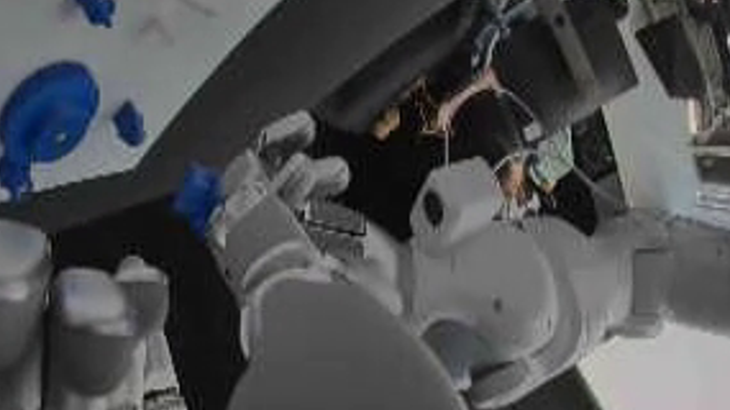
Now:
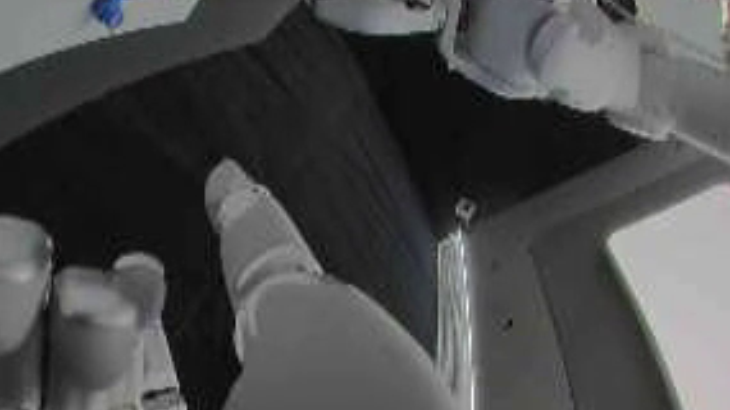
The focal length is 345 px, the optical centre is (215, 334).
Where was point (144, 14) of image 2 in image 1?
[75, 169]
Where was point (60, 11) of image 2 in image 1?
out of view
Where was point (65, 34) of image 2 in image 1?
out of view
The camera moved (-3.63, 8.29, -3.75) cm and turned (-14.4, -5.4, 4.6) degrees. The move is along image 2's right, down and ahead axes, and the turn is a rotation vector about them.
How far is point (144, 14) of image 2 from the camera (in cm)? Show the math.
Match in image 1: (75, 169)
Lens distortion: too large to triangulate
Depth ≈ 27.5 cm
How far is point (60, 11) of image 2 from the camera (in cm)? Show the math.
Match in image 1: out of view, so can't triangulate
Depth ≈ 18.8 cm
